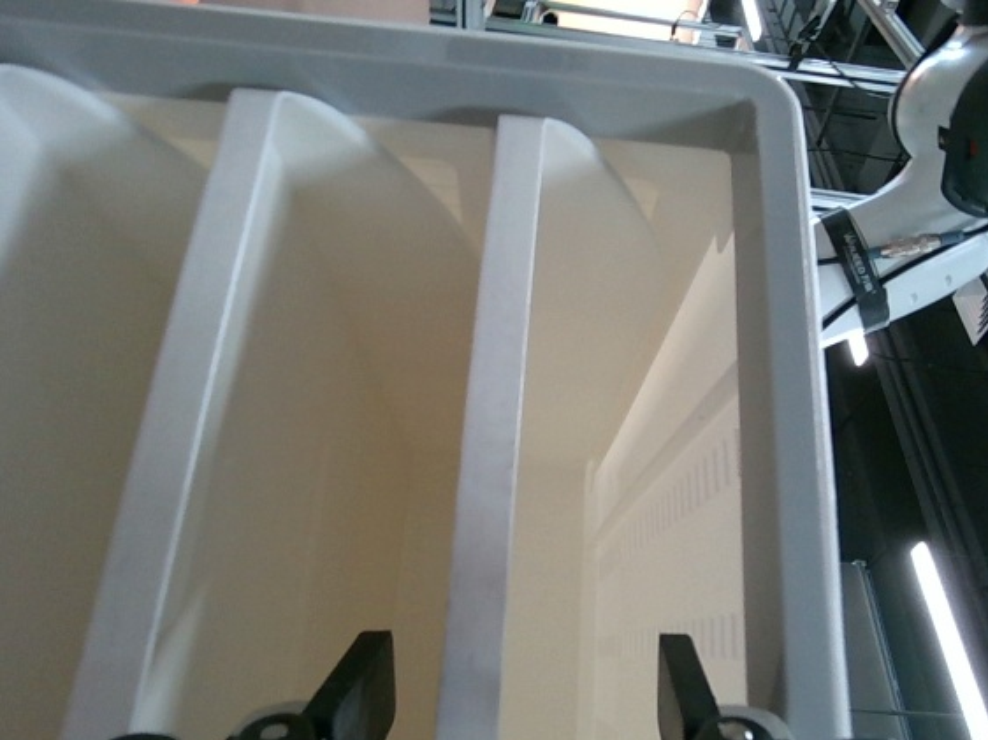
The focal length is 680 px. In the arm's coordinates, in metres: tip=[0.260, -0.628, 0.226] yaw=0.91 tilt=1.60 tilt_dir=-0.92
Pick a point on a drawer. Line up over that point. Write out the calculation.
Drawer: at (493, 422)
Where the gripper would land: (224, 659)
Gap right in the image ~ 0.065 m
Gap up in the image ~ -0.007 m (as if seen from straight overhead; perspective puts the point's pixel above the landing spot)
Image right, in the arm's axes = (cos(yaw), sin(yaw)) = (cos(0.91), sin(0.91)) = (0.614, 0.790)
Image up, in the arm's axes = (-sin(yaw), cos(yaw)) = (-0.790, 0.614)
Move = gap right * image right + gap up * image up = 0.065 * (0.614, 0.790) + (-0.007) * (-0.790, 0.614) = (0.045, 0.047) m
New position = tip + move = (0.260, -0.628) + (0.045, 0.047) = (0.305, -0.581) m
Distance to move = sqrt(0.045**2 + 0.047**2) = 0.065 m
Lined up before the move (within 0.02 m)? 0.065 >= 0.02, so no
